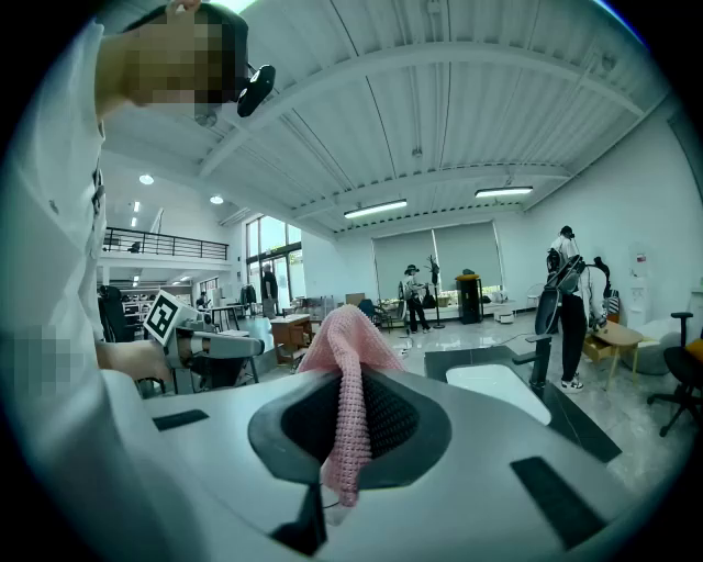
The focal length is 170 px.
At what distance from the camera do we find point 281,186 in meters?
2.384

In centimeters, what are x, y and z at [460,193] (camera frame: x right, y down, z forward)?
(229.7, -193.1, 298.3)

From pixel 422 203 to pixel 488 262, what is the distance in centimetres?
234.6

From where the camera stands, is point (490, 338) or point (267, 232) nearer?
point (490, 338)

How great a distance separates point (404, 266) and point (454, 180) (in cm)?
253.7

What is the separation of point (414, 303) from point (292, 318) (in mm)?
2505

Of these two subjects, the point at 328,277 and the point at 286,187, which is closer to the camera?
the point at 286,187

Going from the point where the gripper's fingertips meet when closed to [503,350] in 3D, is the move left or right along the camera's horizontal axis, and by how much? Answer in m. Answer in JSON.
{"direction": "right", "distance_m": 0.799}

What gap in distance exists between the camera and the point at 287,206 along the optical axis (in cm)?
300.9

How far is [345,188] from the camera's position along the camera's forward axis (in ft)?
8.930

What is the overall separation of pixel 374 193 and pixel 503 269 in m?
3.783

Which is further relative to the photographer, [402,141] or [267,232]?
[267,232]

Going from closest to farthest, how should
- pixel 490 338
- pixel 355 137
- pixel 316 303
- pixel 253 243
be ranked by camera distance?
pixel 355 137
pixel 490 338
pixel 316 303
pixel 253 243

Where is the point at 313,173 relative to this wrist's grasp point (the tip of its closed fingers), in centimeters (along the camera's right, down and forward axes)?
(-61.7, -170.9, 211.3)

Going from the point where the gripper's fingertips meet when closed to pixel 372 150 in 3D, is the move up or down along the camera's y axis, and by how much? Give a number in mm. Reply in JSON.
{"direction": "up", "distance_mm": 1807}

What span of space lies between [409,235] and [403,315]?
218.6cm

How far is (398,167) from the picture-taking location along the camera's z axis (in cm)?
219.7

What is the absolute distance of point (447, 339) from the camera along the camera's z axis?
9.123 ft

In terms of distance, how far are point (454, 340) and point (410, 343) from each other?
81.4 cm

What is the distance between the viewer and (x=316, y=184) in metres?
2.517

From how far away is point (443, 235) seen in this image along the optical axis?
13.349 ft

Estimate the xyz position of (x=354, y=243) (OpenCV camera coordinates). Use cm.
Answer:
(-1.3, -115.2, 473.7)

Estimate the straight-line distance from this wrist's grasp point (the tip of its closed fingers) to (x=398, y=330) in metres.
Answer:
3.934

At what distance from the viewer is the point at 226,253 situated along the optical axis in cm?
527.3

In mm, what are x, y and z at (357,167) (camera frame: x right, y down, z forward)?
(42, -1720, 2180)

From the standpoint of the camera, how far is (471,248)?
149.85 inches

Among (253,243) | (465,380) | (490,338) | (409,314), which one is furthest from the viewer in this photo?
(253,243)
